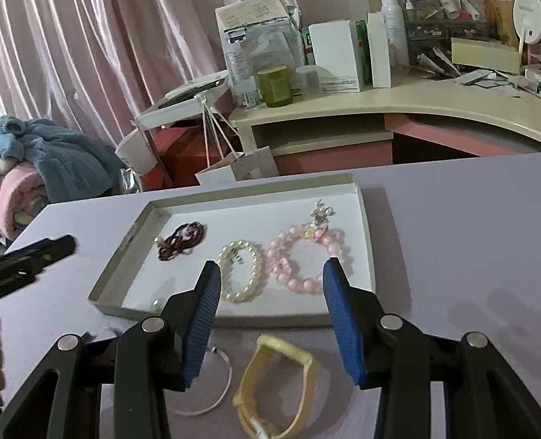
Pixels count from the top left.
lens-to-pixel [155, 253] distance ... 36 cm
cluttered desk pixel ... [441, 102]
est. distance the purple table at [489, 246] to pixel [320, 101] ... 56 cm
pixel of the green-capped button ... not in the image
